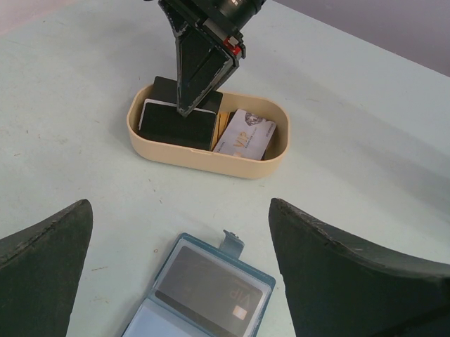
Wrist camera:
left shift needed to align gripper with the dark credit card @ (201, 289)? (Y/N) N
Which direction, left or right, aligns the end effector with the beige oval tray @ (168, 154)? left
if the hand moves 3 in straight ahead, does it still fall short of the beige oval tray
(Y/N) Y
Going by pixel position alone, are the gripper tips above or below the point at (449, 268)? above
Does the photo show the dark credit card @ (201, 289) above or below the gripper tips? below
